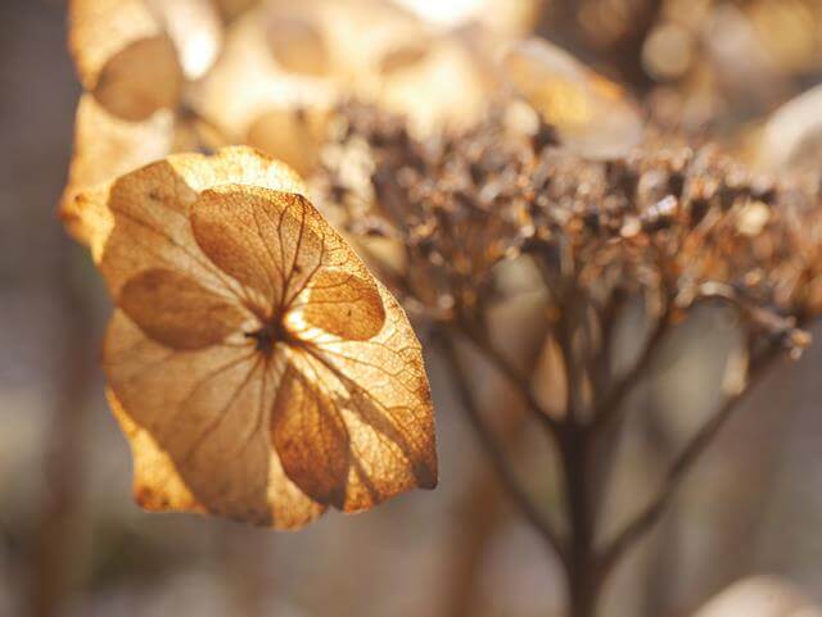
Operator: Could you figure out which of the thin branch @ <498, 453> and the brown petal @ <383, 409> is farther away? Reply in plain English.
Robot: The more distant is the thin branch.
